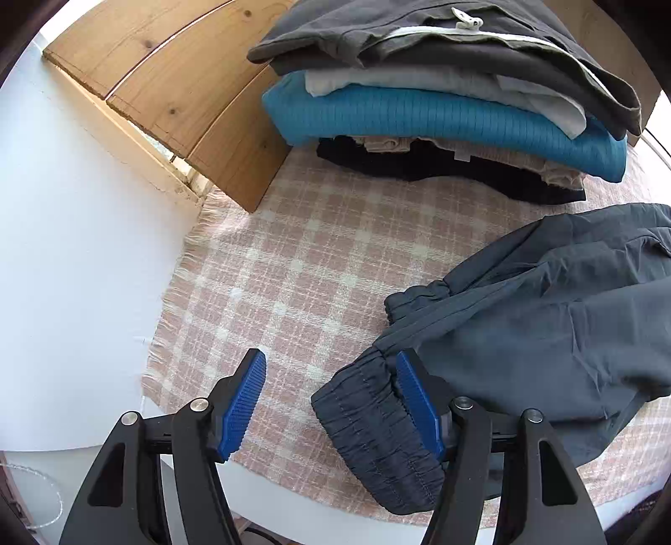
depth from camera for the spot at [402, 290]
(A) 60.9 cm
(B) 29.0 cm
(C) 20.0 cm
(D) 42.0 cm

C

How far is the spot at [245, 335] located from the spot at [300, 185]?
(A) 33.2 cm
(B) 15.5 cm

B

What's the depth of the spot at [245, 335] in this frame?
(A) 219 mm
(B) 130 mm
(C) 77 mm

A

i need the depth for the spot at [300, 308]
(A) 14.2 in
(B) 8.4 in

B

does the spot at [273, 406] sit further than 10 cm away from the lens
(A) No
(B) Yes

B

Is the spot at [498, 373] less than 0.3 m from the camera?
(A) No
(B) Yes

B

